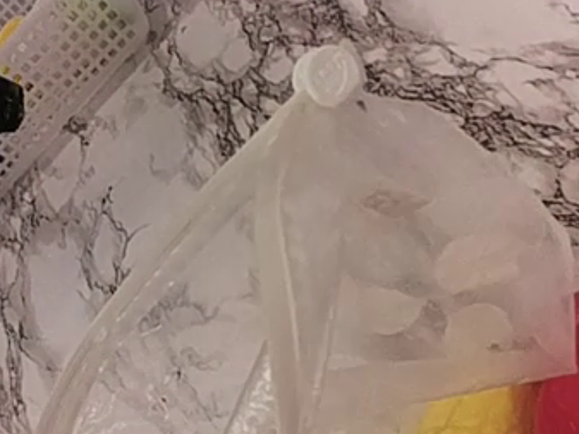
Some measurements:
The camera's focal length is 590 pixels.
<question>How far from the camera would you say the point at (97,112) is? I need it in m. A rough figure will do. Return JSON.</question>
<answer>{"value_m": 0.46}</answer>
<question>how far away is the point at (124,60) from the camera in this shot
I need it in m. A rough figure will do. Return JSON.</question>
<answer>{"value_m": 0.47}</answer>
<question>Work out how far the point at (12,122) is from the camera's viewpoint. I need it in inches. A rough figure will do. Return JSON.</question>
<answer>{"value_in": 8}</answer>
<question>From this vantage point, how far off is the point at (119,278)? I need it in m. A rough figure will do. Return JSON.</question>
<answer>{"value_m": 0.36}</answer>
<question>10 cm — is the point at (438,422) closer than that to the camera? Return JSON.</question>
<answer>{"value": false}</answer>
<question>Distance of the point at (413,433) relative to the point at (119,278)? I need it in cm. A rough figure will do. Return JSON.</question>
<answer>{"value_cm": 22}</answer>
